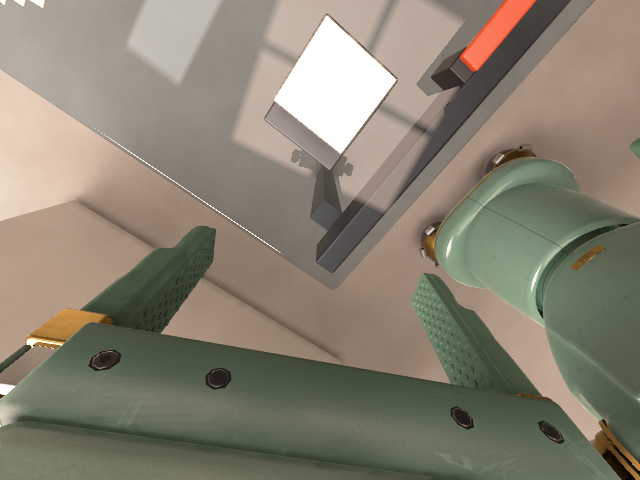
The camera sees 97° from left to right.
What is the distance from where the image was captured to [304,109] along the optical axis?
0.283 m

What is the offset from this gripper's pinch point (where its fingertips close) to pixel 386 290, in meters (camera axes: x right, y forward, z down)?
(0.301, 1.122, 0.214)

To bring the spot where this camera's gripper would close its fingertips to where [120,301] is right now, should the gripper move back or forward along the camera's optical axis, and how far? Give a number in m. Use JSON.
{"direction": "back", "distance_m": 0.070}

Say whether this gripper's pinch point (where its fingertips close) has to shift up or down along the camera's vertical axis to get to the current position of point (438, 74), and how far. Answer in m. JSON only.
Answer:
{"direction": "up", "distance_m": 0.194}

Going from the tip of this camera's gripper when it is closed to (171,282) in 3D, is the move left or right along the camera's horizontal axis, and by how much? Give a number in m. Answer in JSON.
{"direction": "left", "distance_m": 0.052}

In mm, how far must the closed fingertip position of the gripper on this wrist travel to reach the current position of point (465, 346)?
76

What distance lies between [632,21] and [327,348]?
164.6cm

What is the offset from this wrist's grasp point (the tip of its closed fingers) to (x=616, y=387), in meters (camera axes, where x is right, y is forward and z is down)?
(0.389, 0.218, 0.179)

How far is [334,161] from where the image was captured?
0.343 metres

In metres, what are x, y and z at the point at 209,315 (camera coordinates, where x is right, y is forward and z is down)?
(-0.433, 1.105, 0.296)

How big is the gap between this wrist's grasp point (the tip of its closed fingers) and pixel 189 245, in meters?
0.065

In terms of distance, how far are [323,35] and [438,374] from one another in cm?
160.3

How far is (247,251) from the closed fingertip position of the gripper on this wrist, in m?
1.104

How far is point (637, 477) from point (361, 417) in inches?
18.01

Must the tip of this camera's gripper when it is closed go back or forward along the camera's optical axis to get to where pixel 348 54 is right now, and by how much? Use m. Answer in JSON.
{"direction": "forward", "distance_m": 0.113}

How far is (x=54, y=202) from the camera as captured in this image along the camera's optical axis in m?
1.141

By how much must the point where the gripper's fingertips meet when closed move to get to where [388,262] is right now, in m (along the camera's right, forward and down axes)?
(0.298, 1.071, 0.083)

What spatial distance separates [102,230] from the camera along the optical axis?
1098mm

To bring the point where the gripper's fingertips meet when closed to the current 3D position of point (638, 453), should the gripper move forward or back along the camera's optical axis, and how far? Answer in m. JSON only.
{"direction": "forward", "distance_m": 0.147}

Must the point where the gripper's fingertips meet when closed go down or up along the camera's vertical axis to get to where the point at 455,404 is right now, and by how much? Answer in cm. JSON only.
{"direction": "down", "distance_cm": 2.1}
